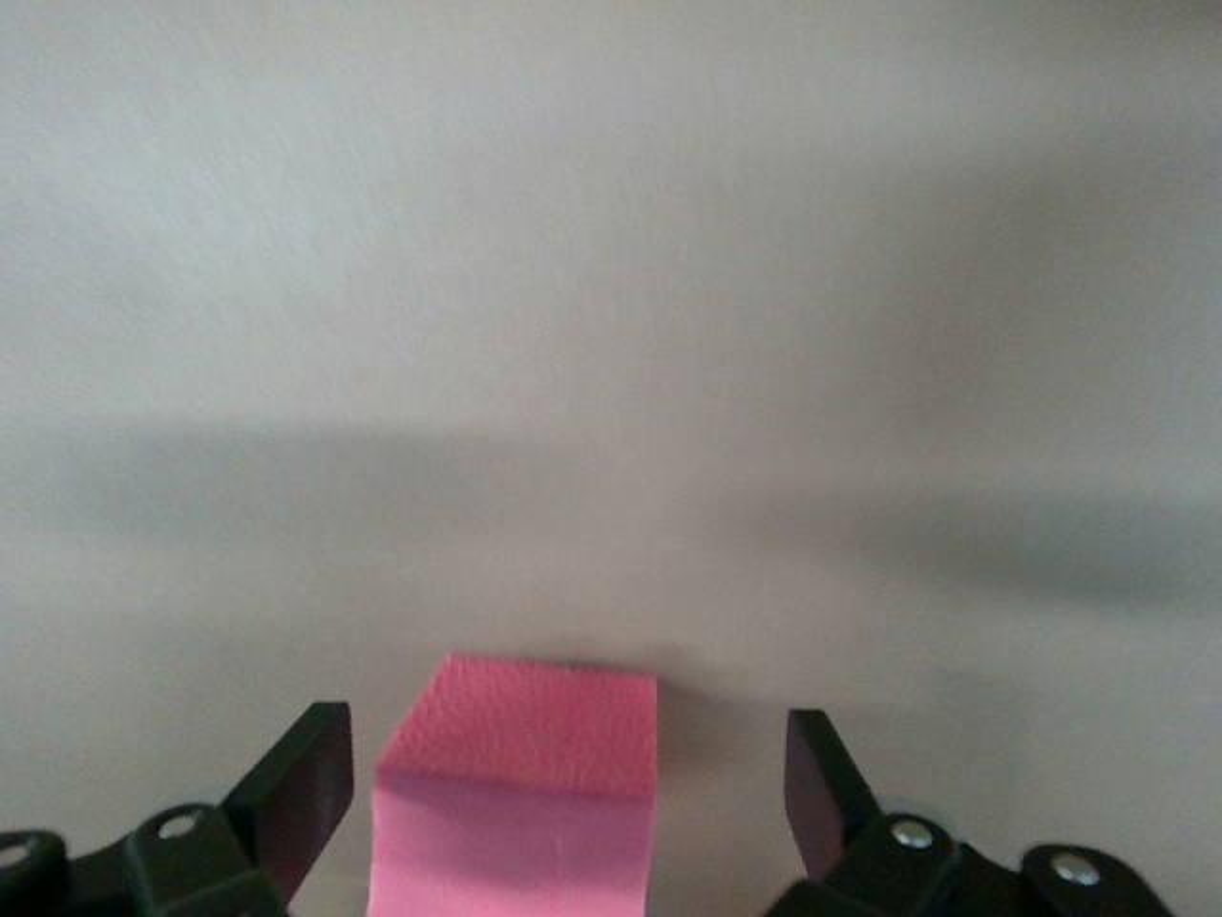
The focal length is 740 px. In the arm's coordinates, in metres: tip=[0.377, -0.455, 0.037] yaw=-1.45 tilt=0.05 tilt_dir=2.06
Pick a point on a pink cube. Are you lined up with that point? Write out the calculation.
Pink cube: pixel (520, 793)
Where the gripper would land: (570, 746)
Error right in the picture ~ -0.009 m
Error up in the picture ~ -0.002 m
Picture right, in the arm's axes = (cos(yaw), sin(yaw)) = (cos(-1.45), sin(-1.45)) = (0.121, -0.993)
Picture up, in the arm's axes = (-sin(yaw), cos(yaw)) = (0.993, 0.121)
Move = error right * picture right + error up * picture up = -0.009 * (0.121, -0.993) + (-0.002) * (0.993, 0.121) = (-0.003, 0.009) m
Target = tip + move = (0.377, -0.455) + (-0.003, 0.009) = (0.374, -0.446) m
Distance to move = sqrt((-0.003)**2 + 0.009**2) = 0.009 m
Lined up (within 0.02 m)? 0.009 < 0.02, so yes
